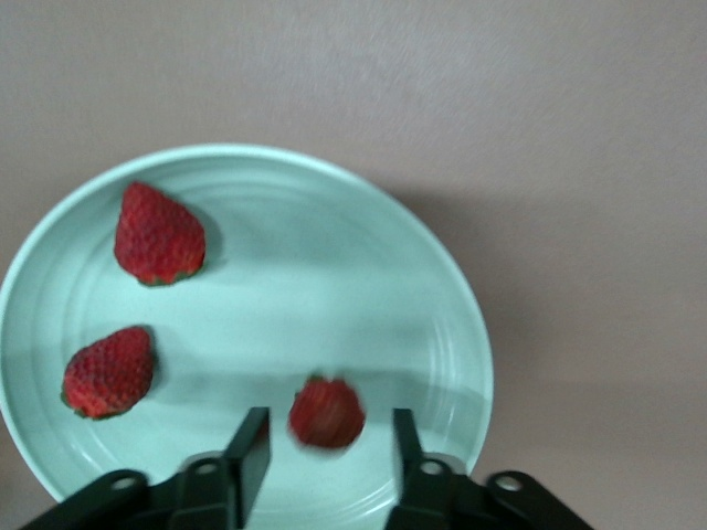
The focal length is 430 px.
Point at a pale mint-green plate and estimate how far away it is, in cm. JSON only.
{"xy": [325, 278], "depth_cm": 17.8}
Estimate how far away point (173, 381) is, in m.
0.192
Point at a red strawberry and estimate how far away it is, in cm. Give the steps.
Position in the image: (160, 240)
Endpoints: (152, 284), (169, 198)
Span in pixels = sqrt((169 - 152)^2 + (284 - 198)^2) = 88 px
Actual span: about 3.2 cm
Distance from the camera = focal length * actual span / span in pixels = 430 * 3.2 / 88 = 15.6 cm
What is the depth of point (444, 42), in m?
0.157
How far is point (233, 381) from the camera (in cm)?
19.2
